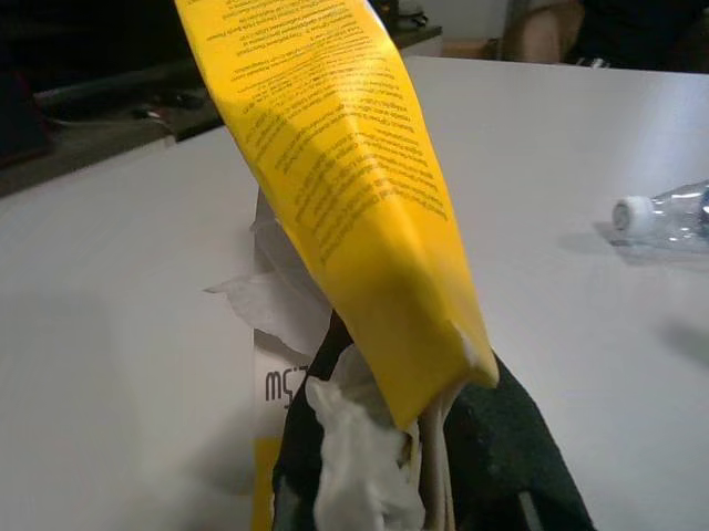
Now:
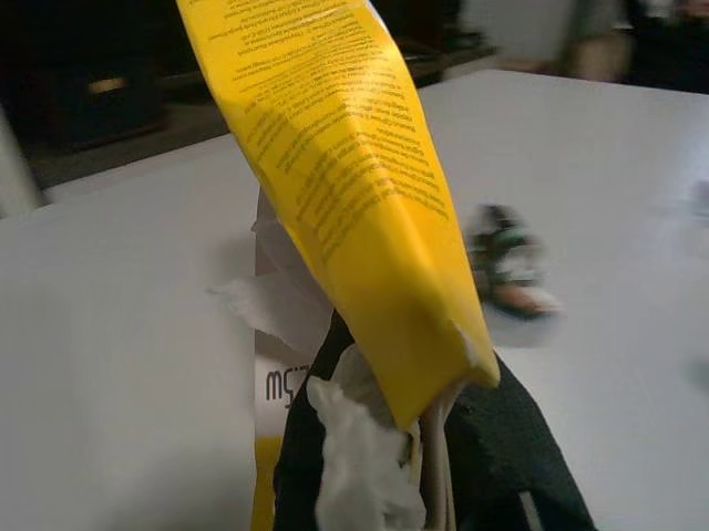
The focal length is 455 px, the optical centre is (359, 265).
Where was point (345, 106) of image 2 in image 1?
moved
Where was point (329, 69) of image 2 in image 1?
moved
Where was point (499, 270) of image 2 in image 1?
hidden
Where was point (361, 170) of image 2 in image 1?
moved
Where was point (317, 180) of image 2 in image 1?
moved
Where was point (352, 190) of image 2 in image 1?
moved
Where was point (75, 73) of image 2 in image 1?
out of view
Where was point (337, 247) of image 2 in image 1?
moved
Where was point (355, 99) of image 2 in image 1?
moved
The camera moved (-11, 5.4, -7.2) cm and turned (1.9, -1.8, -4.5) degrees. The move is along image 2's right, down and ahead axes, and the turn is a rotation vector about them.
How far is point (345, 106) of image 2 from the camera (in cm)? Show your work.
Match in image 1: it moved, so can't triangulate
Estimated depth ≈ 8.0 cm
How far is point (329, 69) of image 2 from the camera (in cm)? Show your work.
Match in image 1: it moved, so can't triangulate
Estimated depth ≈ 8.8 cm
